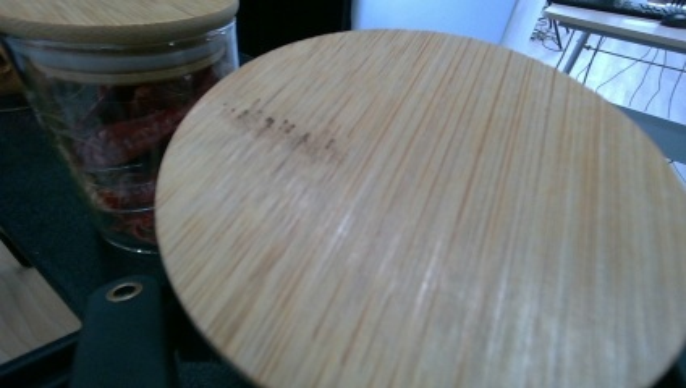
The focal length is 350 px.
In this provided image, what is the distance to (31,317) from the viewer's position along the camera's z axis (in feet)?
0.98

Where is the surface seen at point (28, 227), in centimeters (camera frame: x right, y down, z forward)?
(-11.9, 1.3, 13.3)

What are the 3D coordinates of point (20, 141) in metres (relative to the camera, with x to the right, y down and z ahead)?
(-0.158, -0.026, 0.172)

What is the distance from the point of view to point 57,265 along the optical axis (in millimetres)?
121

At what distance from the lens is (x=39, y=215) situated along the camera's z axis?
0.14 m

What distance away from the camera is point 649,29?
109.7cm

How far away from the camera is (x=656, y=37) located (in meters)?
1.06

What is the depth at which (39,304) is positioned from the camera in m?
0.31

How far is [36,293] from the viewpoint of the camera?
12.51 inches

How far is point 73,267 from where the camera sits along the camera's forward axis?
121 millimetres

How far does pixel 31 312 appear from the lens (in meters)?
0.30
